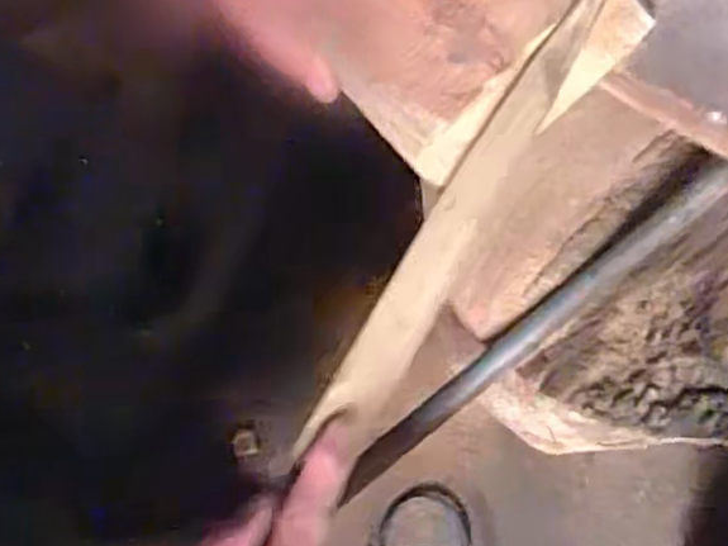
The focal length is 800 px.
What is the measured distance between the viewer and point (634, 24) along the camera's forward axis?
376 mm

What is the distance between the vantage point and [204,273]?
57.4cm

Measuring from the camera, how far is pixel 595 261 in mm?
561

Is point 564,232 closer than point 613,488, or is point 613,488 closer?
point 564,232

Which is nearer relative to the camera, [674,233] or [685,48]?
[685,48]

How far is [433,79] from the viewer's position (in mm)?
355

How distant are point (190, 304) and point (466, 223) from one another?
0.895 ft

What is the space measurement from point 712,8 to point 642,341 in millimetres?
234

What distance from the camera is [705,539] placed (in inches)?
31.39

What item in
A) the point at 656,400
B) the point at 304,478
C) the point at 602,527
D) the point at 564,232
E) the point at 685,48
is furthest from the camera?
the point at 602,527

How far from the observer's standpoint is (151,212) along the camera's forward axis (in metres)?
0.56

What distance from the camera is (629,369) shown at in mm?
530

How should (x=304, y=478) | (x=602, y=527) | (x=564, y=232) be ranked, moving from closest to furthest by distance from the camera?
(x=304, y=478) → (x=564, y=232) → (x=602, y=527)

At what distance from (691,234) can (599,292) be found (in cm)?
7.6

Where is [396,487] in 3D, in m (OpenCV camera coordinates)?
(0.035, 0.220, 0.836)

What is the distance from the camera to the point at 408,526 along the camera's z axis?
815mm

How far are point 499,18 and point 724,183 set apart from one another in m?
0.27

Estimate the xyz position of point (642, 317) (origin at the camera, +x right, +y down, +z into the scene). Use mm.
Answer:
(194, 31, 543)

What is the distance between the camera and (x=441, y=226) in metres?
0.36

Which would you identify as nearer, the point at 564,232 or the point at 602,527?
the point at 564,232

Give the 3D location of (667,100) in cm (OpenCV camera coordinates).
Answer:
(15.3, -8.7, 38.6)

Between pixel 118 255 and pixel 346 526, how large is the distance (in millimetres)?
396

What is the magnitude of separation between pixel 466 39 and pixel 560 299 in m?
0.26
